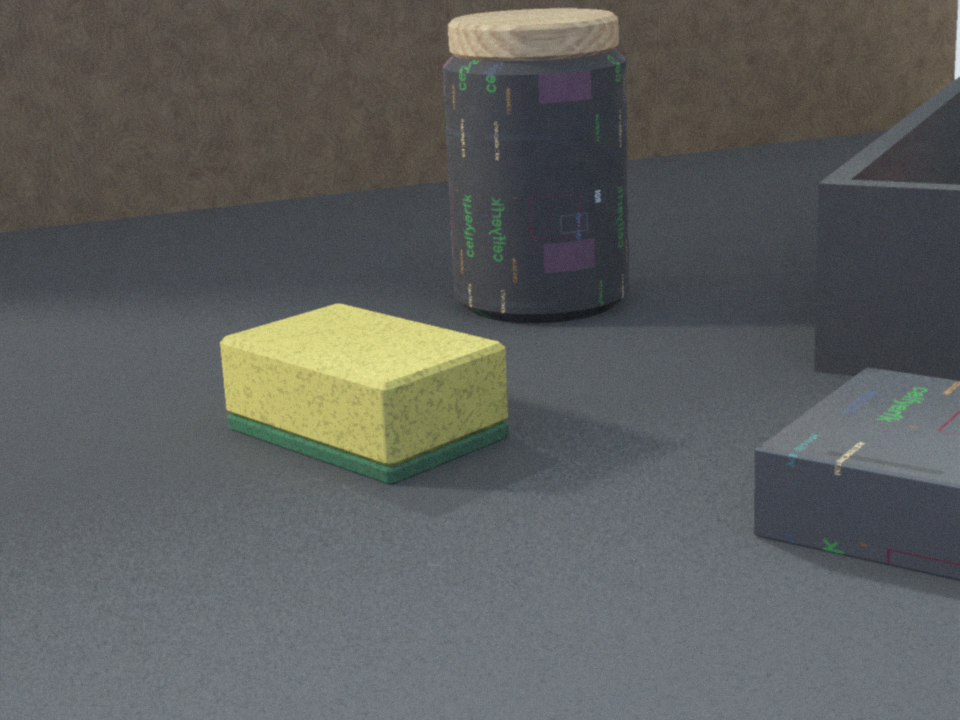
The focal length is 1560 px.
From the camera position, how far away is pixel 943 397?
49.5cm

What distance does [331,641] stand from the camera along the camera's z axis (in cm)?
41.7

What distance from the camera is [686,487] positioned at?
508mm

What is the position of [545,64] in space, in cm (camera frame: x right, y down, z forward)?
(2.8, -12.4, 65.7)

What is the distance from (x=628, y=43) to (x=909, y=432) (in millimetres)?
612

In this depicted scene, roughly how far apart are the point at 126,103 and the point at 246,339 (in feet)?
1.35

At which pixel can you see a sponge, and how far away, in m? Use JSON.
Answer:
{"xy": [366, 390], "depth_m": 0.515}

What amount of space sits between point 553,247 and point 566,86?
0.227 ft

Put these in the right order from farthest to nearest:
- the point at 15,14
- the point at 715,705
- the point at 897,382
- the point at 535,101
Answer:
the point at 15,14, the point at 535,101, the point at 897,382, the point at 715,705

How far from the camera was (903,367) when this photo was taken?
59.7 cm

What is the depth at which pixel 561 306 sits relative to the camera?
2.252ft

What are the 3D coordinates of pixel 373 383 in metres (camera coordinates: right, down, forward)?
(-0.035, 0.008, 0.513)

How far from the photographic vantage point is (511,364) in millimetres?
639

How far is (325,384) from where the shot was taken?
0.53 m

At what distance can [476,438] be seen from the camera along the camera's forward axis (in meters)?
0.55

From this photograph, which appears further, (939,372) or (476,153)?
(476,153)

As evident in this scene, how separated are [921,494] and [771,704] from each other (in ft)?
0.29
